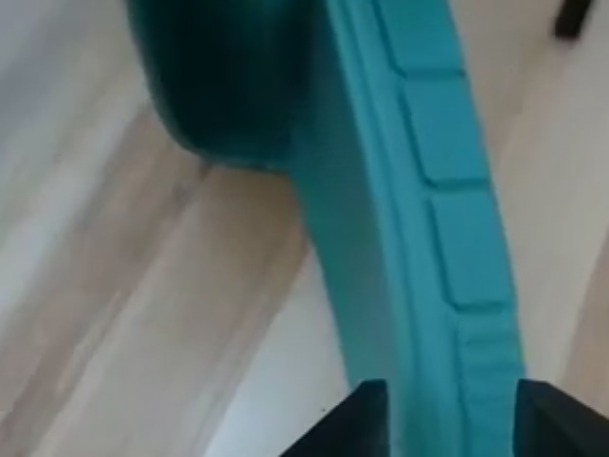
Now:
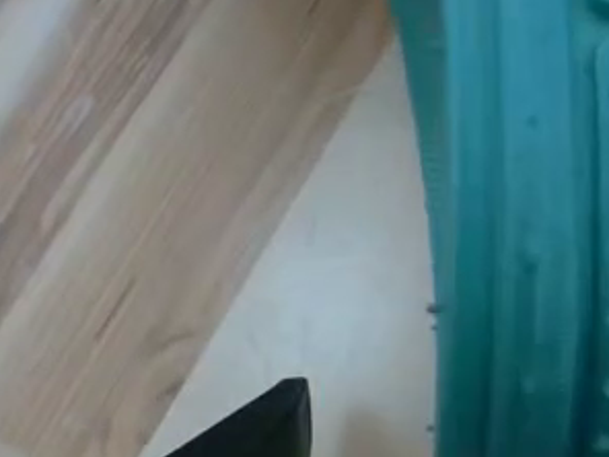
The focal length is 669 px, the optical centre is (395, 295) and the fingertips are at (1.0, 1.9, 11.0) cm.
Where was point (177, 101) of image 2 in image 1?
[157, 299]
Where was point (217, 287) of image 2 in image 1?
[198, 433]
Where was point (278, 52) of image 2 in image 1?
[232, 262]
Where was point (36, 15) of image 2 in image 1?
[33, 236]
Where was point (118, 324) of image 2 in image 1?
out of view
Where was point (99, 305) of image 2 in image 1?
[108, 449]
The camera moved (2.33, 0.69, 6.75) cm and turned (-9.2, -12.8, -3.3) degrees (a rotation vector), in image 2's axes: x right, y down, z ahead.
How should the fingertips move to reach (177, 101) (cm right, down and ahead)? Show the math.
In image 1: (157, 299)
Lens distortion: small
Corrected for the turn = (157, 299) rotated by (9.2, 12.8, 3.3) degrees = (317, 184)
Disparity in x = 317 - 177 = 140 px
Pixels from centre = 317 - 395 = -78 px
Depth = (focal length × move right - pixels from centre × move ahead) / disparity = (669 × 2.33 - (-78) × 6.75) / 140 = (1558.77 - (-526.5)) / 140 = 2085.27 / 140 = 14.9 cm
Right of the camera = (x - centre x) × depth / focal length = (177 - 395) × 14.9 / 669 = -4.9 cm
Down from the camera = (y - centre y) × depth / focal length = (101 - 295) × 14.9 / 669 = -4.3 cm
Offset = (right, down, depth) - fingertips = (-4.9, -4.3, 14.9) - (1.0, 1.9, 11.0) = (-5.9, -6.2, 3.9) cm
Is that point where the fingertips would close? no
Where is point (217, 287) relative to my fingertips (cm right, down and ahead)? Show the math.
In image 1: (198, 433)
Lens distortion: small
Corrected for the turn = (198, 433) rotated by (9.2, 12.8, 3.3) degrees = (351, 313)
Disparity in x = 351 - 217 = 134 px
Pixels from centre = 351 - 395 = -44 px
Depth = (focal length × move right - pixels from centre × move ahead) / disparity = (669 × 2.33 - (-44) × 6.75) / 134 = (1558.77 - (-297)) / 134 = 1855.77 / 134 = 13.8 cm
Right of the camera = (x - centre x) × depth / focal length = (217 - 395) × 13.8 / 669 = -3.7 cm
Down from the camera = (y - centre y) × depth / focal length = (287 - 295) × 13.8 / 669 = -0.2 cm
Offset = (right, down, depth) - fingertips = (-3.7, -0.2, 13.8) - (1.0, 1.9, 11.0) = (-4.7, -2.1, 2.8) cm
Is that point where the fingertips would close? no
